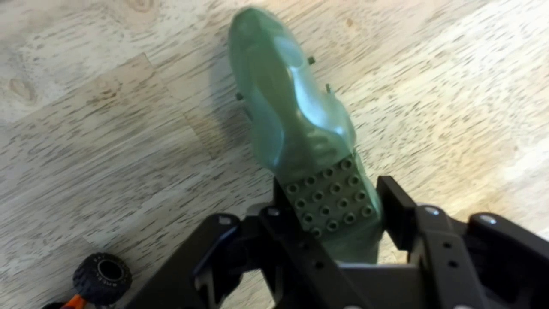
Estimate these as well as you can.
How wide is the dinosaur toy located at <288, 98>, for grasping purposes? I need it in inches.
~1.7 inches

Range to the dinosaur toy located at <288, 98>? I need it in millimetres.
~121 millimetres

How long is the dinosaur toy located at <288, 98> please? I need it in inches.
~4.6 inches

